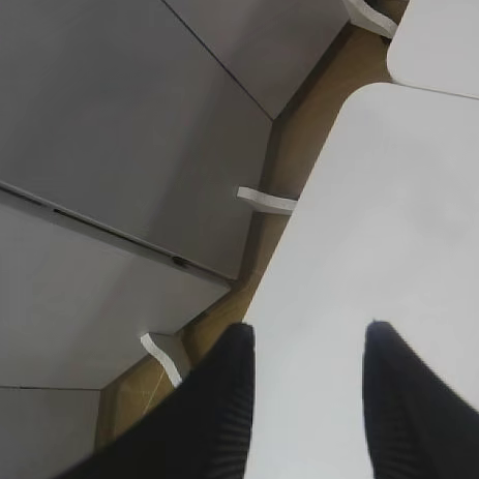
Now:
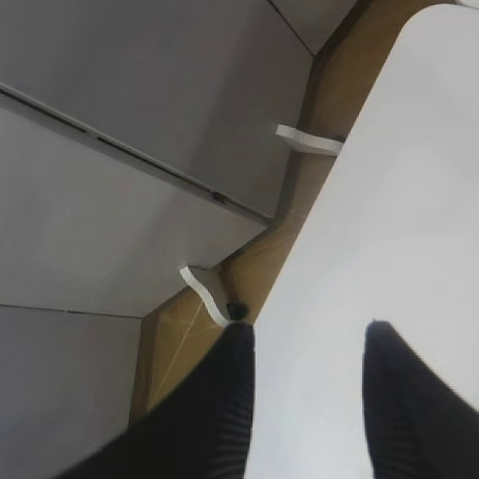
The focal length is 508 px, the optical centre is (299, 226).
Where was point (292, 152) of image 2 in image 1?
[254, 213]
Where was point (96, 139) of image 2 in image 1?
[54, 211]
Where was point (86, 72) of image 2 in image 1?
[41, 145]
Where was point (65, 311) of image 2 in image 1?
[18, 388]
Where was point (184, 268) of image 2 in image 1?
[145, 335]
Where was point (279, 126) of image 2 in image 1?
[240, 189]
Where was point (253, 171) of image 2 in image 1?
[215, 233]
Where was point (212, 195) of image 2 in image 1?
[172, 259]
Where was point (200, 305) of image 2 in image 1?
[161, 374]
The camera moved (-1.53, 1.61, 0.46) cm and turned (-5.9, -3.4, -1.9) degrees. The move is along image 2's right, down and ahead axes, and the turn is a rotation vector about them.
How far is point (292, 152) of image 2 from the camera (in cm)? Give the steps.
Match in image 1: (254, 213)
Lens distortion: small
Corrected for the turn = (254, 213) rotated by (5.9, 3.4, 1.9) degrees = (285, 159)
Shift in x = 285 - 292 = -7 px, too small to triangulate
Depth ≈ 119.8 cm
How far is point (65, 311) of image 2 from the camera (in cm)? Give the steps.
Match in image 1: (18, 388)
Lens distortion: small
Corrected for the turn = (18, 388) rotated by (5.9, 3.4, 1.9) degrees = (59, 320)
Shift in y = 320 - 311 = 9 px, too small to triangulate
Depth ≈ 107.9 cm
